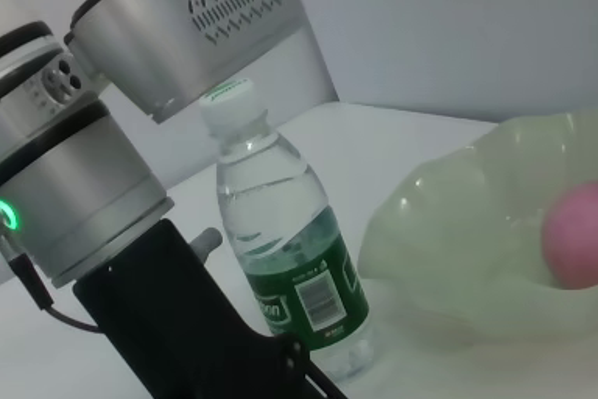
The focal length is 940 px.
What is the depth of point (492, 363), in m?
0.508
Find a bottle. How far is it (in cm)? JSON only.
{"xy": [279, 220], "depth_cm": 50.0}
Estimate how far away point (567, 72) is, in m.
0.693
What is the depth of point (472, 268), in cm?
58.6
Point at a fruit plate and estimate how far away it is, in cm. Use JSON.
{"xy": [452, 237], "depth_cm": 59.9}
